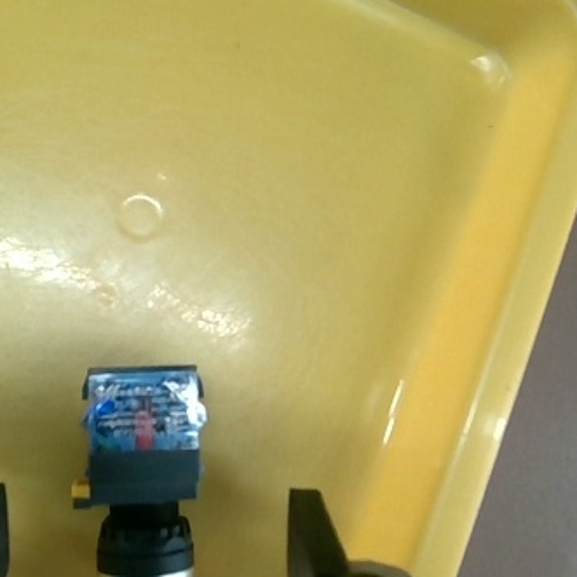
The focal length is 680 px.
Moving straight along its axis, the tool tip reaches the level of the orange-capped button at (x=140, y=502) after 34 millimetres.
